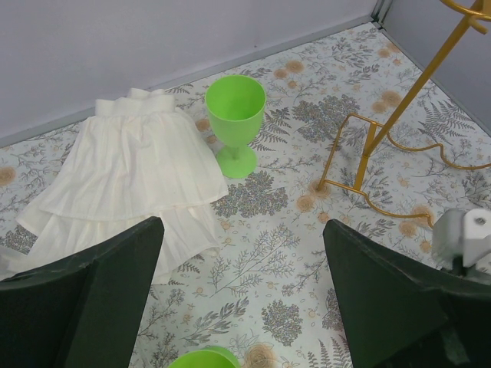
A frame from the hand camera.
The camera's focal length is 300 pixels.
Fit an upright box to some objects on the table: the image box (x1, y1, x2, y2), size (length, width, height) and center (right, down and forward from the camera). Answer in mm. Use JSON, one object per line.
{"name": "green plastic goblet", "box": [205, 75, 266, 178], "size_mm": [82, 81, 165], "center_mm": [-14, -80, 479]}

